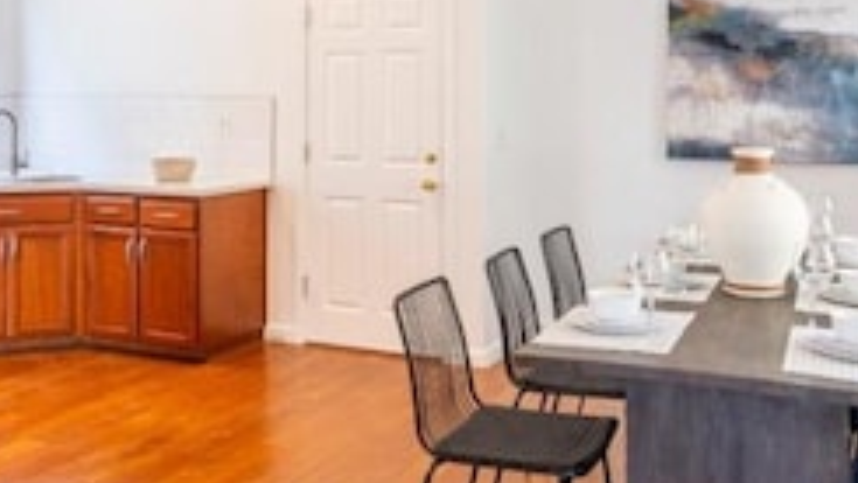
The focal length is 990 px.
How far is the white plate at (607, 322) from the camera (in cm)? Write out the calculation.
Edge pixels: (564, 321), (652, 322)
Physical span: about 21.4 cm
Span in the image = sqrt((652 - 564)^2 + (322 - 321)^2) = 88 px
Distance from the camera = focal length * physical span / span in the image = 990 * 21.4 / 88 = 240.8 cm
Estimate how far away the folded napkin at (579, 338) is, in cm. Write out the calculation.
Edge pixels: (540, 330), (684, 332)
Physical span: about 34.2 cm
Span in the image = sqrt((684 - 540)^2 + (332 - 330)^2) = 144 px
Distance from the camera = focal length * physical span / span in the image = 990 * 34.2 / 144 = 235.1 cm
